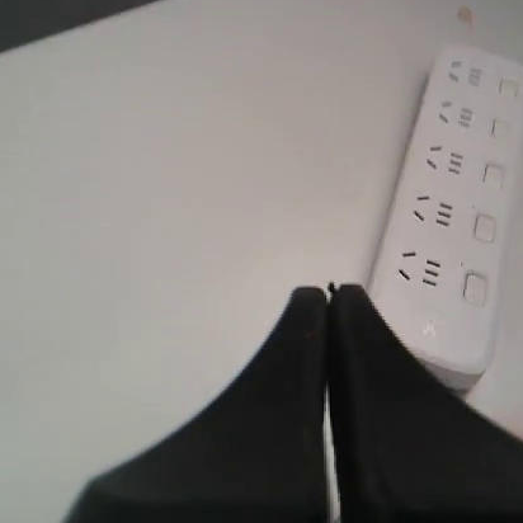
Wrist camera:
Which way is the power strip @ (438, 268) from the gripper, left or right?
right

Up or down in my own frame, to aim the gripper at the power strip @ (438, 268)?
down

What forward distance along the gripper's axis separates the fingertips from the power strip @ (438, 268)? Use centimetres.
20.1 cm

